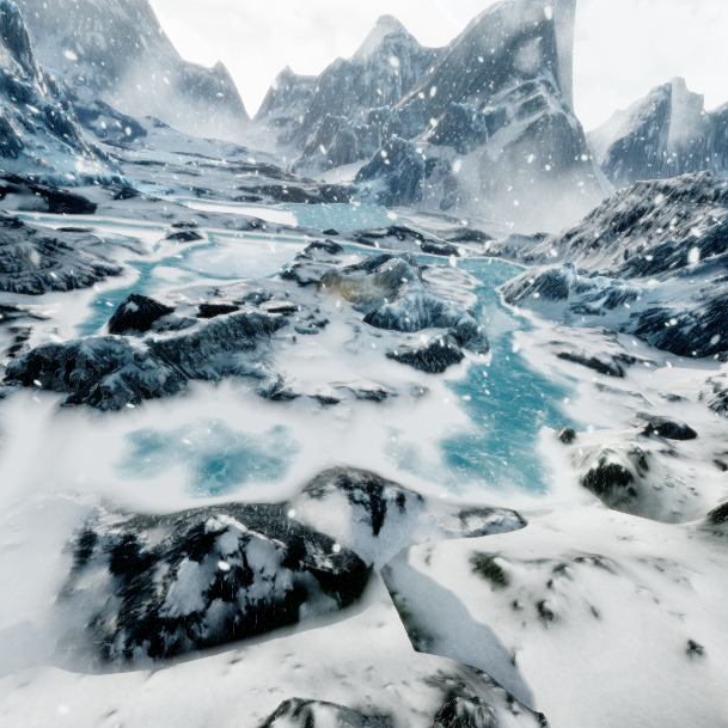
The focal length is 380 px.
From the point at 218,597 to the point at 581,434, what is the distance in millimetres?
5838

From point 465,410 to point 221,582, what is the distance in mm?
4755

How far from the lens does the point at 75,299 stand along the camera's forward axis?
7510 millimetres

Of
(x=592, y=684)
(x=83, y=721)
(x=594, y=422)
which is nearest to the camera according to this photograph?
(x=83, y=721)

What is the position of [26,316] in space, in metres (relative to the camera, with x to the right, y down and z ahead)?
(-5.66, -0.80, 6.36)

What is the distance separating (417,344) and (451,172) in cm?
3718

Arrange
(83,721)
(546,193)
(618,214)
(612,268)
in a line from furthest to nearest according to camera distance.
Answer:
1. (546,193)
2. (618,214)
3. (612,268)
4. (83,721)

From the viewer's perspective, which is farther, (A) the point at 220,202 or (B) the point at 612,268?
(A) the point at 220,202

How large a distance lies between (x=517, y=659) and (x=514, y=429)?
4179 mm

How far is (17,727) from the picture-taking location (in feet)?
7.30

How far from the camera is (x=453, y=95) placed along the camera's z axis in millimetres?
51283

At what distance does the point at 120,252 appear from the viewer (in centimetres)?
1049

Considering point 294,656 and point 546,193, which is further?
point 546,193

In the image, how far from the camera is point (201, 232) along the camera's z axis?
14.2m

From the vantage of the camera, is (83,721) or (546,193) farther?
(546,193)

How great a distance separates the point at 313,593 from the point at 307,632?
0.27 m

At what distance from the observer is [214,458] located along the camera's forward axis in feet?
15.8

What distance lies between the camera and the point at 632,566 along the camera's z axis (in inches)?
139

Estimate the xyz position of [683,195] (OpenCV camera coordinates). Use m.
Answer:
(13.76, -7.27, 16.58)

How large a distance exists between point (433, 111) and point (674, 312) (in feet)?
173

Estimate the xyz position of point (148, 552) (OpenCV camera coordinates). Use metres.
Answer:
(-1.72, 1.51, 3.05)

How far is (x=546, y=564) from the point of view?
3359mm

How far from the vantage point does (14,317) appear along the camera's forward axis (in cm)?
626
